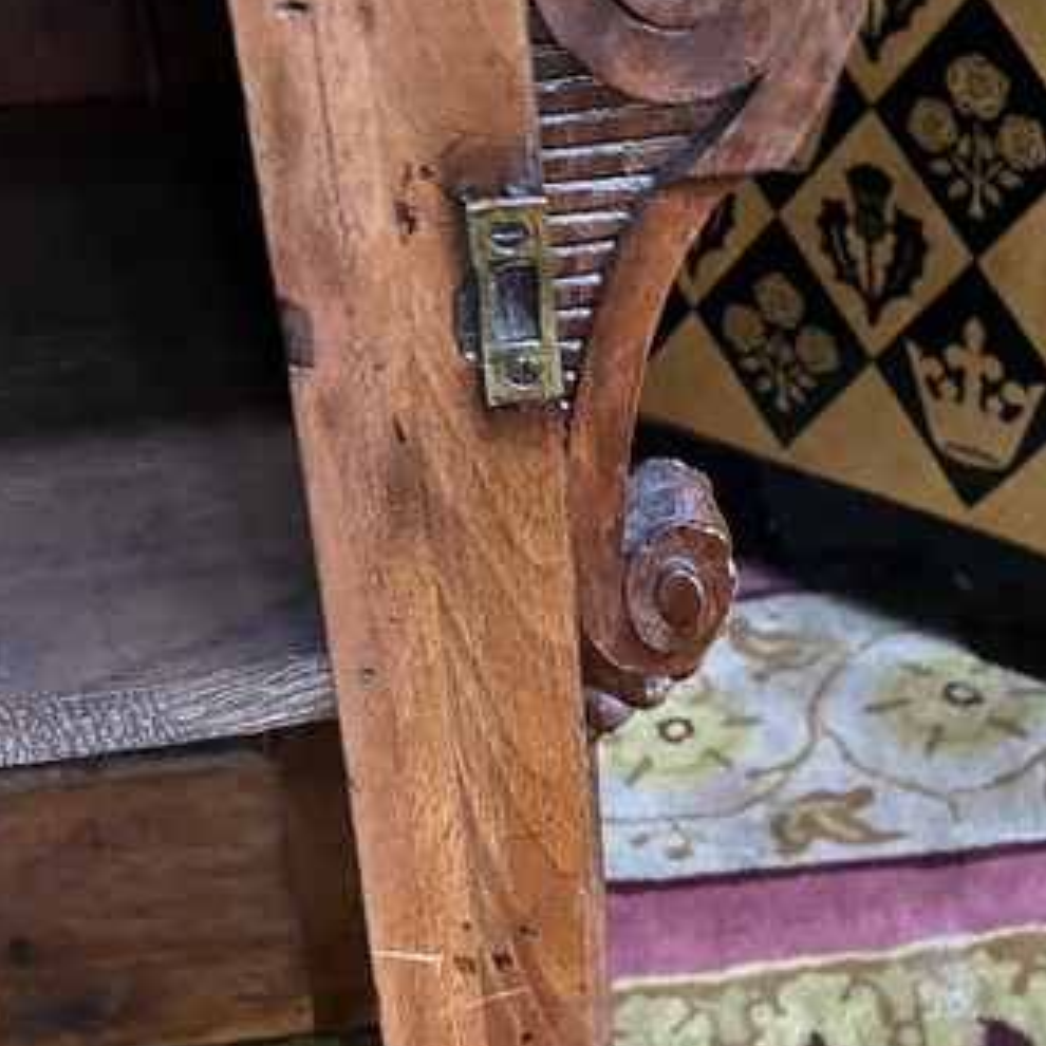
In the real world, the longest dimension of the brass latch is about 4.8 centimeters.
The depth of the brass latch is 66.0 centimeters.
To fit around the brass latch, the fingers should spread 1.8 centimeters.
